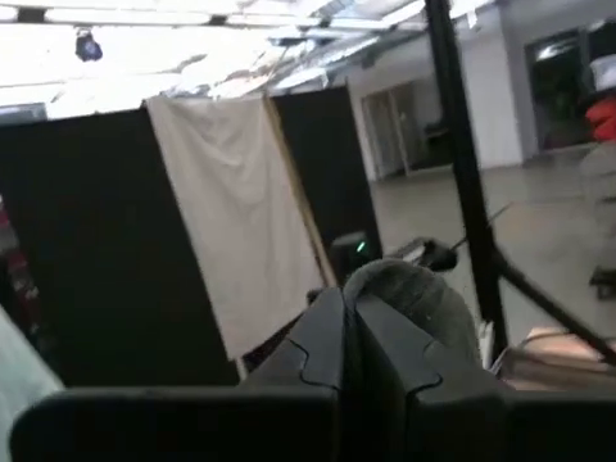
distance from camera to pixel (31, 294)? Measure in cm. Answer: Roughly 172 cm
What's the length of the vector from pixel (238, 311) to pixel (304, 103)? Measure in cm. Answer: Roughly 159 cm
What depth would a depth sensor at the camera report for pixel (254, 258)? Measure in cm. Answer: Roughly 254 cm
